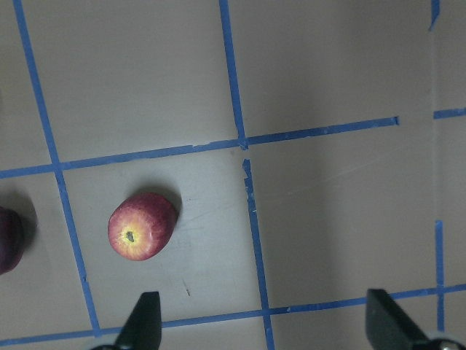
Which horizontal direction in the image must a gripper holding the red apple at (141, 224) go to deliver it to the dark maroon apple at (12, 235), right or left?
Left.
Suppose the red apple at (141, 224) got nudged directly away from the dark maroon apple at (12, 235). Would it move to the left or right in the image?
Right.
